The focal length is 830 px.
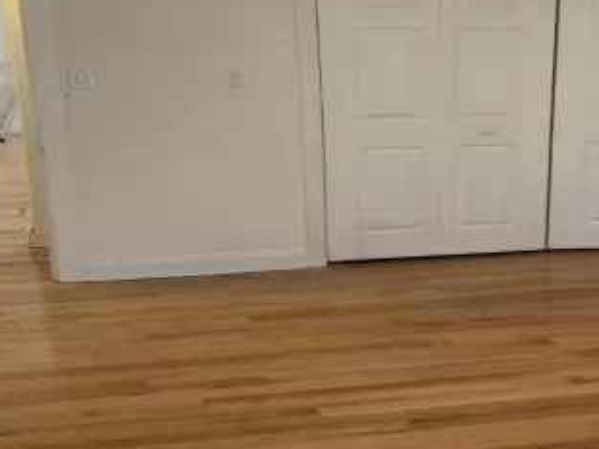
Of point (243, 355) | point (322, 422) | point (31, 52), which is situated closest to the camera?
point (322, 422)

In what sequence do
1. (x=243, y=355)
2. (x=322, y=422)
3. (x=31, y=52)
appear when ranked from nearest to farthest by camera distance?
(x=322, y=422) → (x=243, y=355) → (x=31, y=52)

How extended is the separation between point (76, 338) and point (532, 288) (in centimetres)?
231

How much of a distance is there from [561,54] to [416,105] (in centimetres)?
93

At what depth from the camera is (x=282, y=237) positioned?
5.00 m

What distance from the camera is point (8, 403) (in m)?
3.44

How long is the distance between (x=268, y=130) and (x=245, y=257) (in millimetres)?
758

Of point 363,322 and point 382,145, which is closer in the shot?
point 363,322

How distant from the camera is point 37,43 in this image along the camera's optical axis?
4584mm

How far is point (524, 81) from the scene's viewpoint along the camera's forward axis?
4821mm

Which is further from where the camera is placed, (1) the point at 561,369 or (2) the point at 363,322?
(2) the point at 363,322

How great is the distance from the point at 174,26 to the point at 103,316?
156cm

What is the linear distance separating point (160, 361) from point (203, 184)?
1.38 m

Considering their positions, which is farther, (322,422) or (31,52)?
(31,52)

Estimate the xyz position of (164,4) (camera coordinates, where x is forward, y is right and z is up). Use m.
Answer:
(4.58, -0.69, 1.17)

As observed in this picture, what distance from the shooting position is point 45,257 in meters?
5.44

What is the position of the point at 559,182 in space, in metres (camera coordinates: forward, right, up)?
(5.02, 1.62, 0.26)

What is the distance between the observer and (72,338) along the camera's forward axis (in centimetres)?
409

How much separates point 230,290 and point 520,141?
6.32 ft

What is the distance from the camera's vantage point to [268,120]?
479 cm

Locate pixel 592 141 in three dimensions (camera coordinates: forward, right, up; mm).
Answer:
(4934, 1809, 513)

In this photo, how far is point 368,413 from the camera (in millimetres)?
3130

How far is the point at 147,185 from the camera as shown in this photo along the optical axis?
15.9 ft
